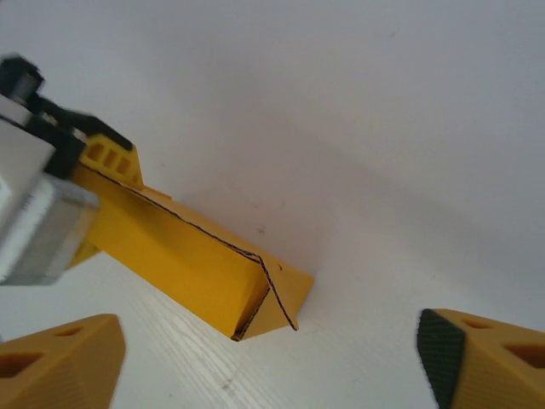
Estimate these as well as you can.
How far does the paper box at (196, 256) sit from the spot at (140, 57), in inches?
about 12.4 inches
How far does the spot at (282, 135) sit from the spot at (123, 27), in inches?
about 10.8 inches
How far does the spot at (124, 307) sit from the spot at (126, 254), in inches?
about 5.6 inches
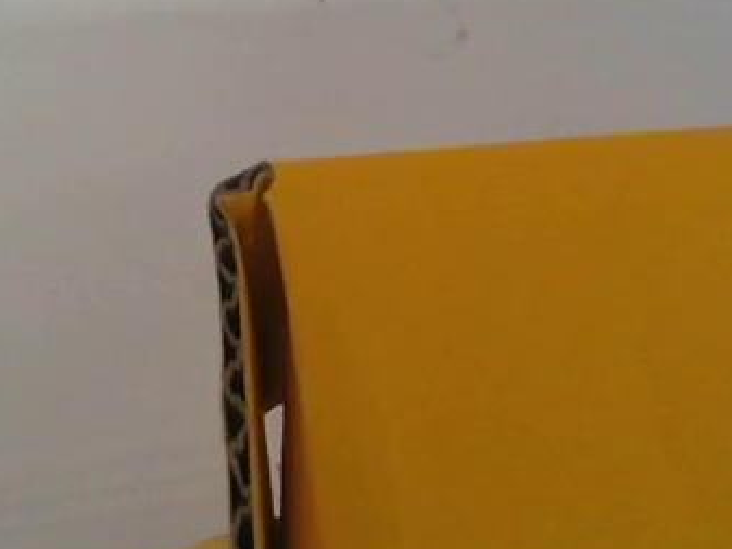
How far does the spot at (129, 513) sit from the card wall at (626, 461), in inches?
about 4.9 inches
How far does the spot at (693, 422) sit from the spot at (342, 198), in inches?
about 1.4 inches
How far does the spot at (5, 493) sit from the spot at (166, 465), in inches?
about 1.2 inches
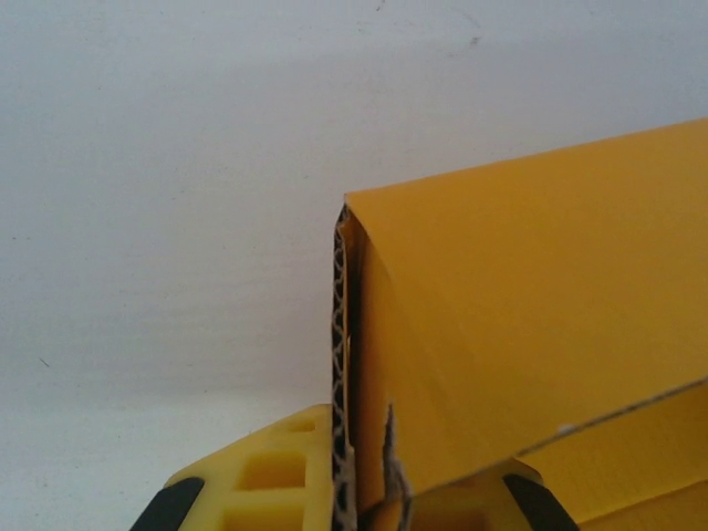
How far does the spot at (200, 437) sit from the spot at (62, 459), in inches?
about 1.7 inches
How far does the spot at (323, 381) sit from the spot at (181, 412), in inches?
about 1.8 inches
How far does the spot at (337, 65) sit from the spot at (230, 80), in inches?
about 1.5 inches
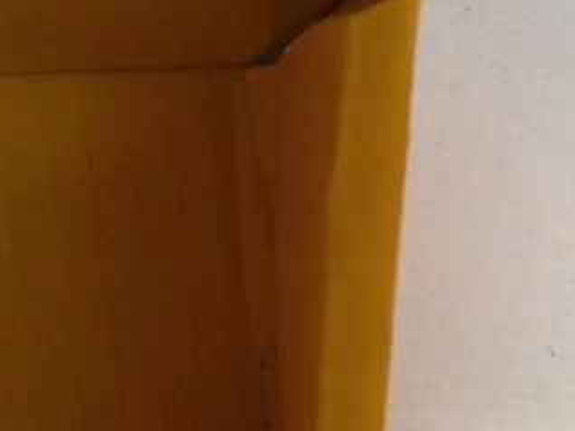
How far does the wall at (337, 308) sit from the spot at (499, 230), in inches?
about 2.1 inches
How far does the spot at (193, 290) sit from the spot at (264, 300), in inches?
about 0.3 inches
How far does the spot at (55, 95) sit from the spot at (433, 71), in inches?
about 1.7 inches
